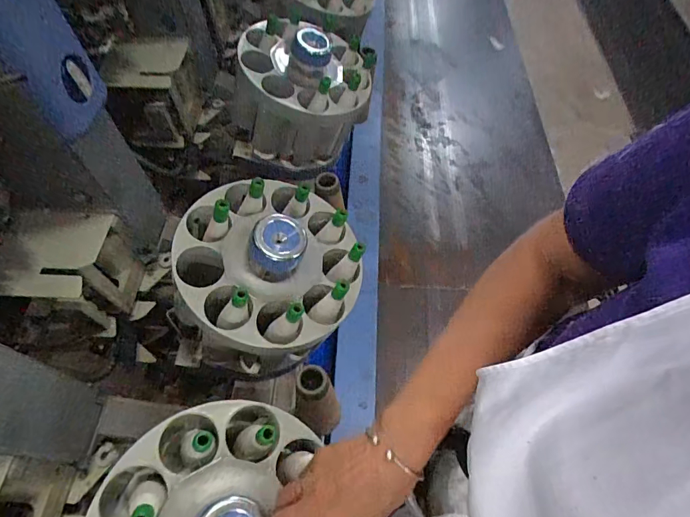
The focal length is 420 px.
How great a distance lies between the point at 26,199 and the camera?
517 mm

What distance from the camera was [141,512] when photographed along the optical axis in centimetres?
37.6

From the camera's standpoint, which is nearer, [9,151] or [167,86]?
[9,151]

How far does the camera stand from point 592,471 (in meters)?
0.193

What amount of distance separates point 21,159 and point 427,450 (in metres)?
0.537

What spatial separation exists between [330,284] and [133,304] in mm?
340

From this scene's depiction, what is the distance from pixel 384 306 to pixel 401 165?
768 mm

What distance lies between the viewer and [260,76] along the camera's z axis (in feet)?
2.247

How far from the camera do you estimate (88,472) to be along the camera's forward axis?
56.8 centimetres

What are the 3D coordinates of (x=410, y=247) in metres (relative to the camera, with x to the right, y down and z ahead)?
(0.236, -0.039, 1.518)

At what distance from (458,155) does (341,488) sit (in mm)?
1928

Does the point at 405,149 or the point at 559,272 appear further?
the point at 405,149

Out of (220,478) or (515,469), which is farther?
(220,478)

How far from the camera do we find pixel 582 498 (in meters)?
0.194

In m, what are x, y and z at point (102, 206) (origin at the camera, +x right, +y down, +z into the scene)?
(-0.319, -0.069, 0.555)

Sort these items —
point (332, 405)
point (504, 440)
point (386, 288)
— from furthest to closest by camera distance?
point (386, 288) > point (332, 405) > point (504, 440)

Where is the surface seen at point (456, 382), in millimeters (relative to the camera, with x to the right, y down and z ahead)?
(88, 98, 334)

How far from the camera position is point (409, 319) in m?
1.540

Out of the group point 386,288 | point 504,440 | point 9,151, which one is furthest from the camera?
point 386,288

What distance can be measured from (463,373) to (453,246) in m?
1.256

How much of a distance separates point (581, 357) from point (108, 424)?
0.598 meters

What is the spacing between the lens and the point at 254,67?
0.700 metres

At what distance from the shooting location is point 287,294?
536 mm
